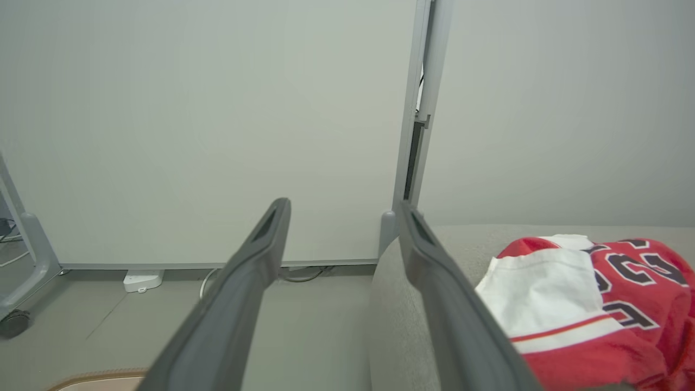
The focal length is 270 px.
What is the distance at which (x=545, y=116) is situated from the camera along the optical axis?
65.4 cm

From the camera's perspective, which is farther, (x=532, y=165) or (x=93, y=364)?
(x=532, y=165)

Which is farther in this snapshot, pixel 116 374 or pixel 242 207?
pixel 242 207

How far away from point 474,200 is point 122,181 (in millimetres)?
914

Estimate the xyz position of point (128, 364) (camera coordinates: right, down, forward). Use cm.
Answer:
(-47.3, 37.4, 55.1)

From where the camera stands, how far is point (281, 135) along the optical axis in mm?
623

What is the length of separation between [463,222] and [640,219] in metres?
0.632

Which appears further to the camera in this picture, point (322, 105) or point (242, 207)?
point (242, 207)

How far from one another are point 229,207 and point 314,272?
33.8 cm

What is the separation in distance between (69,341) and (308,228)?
2.055 ft

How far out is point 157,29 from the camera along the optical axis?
514 millimetres

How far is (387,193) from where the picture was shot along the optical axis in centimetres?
71.2

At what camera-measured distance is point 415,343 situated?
290mm

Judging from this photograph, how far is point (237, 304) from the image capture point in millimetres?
66

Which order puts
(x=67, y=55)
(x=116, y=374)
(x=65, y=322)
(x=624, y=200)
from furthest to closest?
(x=624, y=200) > (x=65, y=322) > (x=67, y=55) > (x=116, y=374)

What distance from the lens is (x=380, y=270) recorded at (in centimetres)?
46.7

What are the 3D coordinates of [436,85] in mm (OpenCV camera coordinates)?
(208, -246, 606)

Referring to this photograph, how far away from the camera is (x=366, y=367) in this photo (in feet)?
1.899

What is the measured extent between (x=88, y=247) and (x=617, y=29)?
144.3 centimetres

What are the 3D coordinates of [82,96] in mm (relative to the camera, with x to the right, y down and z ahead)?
(-568, -207, 547)

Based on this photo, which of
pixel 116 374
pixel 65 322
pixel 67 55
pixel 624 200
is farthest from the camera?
pixel 624 200

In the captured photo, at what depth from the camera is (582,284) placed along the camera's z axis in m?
0.215

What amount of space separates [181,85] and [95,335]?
0.631 metres
